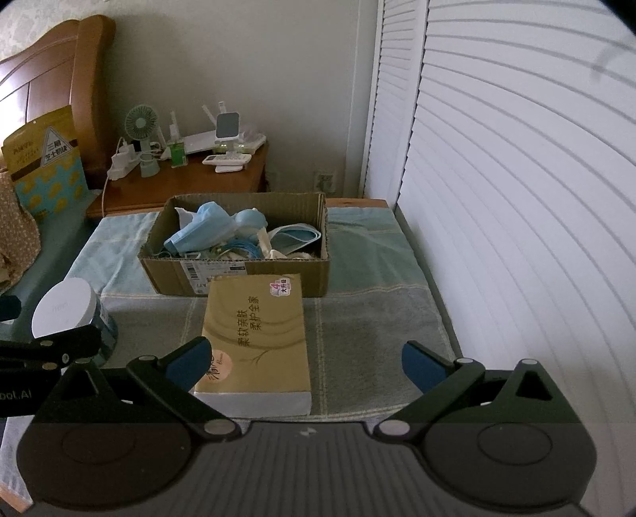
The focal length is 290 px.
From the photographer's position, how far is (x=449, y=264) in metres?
0.349

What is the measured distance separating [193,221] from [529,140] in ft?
1.191

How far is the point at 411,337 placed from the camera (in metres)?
0.310

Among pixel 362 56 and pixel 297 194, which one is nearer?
pixel 297 194

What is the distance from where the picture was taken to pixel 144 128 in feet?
2.158

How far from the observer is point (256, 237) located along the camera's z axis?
0.382 m

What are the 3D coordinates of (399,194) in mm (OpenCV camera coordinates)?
(173, -149, 532)

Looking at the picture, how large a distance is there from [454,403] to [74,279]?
38.4cm

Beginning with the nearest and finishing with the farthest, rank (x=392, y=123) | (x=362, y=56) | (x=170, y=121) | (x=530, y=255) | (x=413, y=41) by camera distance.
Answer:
(x=530, y=255)
(x=413, y=41)
(x=392, y=123)
(x=362, y=56)
(x=170, y=121)

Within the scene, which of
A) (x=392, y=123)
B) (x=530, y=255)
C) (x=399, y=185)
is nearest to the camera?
(x=530, y=255)

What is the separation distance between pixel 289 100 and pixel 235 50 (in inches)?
9.84

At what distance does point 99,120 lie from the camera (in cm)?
64.9

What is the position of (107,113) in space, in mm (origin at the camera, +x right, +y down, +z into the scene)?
(-649, -514, 687)

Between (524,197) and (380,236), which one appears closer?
(524,197)

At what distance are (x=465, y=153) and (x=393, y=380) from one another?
0.874ft

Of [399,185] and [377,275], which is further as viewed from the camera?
[399,185]

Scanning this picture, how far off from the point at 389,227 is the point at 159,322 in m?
0.365

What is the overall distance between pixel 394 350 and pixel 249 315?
0.508 ft

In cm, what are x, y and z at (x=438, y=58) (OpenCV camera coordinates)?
(18.4, -30.4, 30.7)

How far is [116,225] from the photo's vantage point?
467 millimetres

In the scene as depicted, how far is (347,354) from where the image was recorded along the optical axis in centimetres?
29.8

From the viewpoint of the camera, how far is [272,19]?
640 mm

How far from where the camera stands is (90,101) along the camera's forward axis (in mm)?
580
